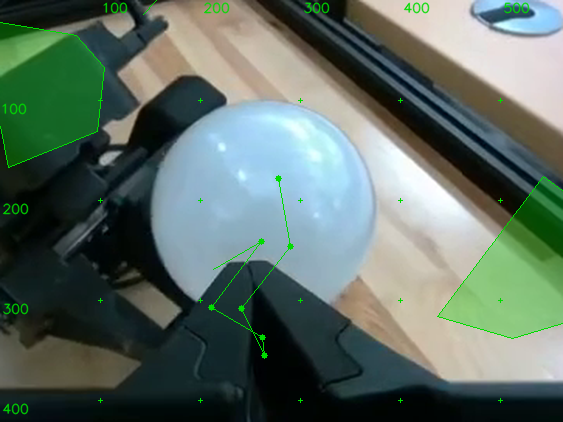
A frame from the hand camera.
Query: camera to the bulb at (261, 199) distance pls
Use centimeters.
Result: 13.9 cm
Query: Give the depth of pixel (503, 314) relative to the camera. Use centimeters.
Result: 26.7 cm
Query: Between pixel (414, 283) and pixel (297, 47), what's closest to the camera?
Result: Pixel (414, 283)
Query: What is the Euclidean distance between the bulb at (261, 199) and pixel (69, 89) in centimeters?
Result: 7.3 cm
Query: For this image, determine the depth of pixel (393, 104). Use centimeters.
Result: 37.4 cm
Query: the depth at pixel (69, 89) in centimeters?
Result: 15.3 cm
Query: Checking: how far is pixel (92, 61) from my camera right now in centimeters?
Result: 15.8 cm
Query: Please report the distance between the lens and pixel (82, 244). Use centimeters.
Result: 18.8 cm
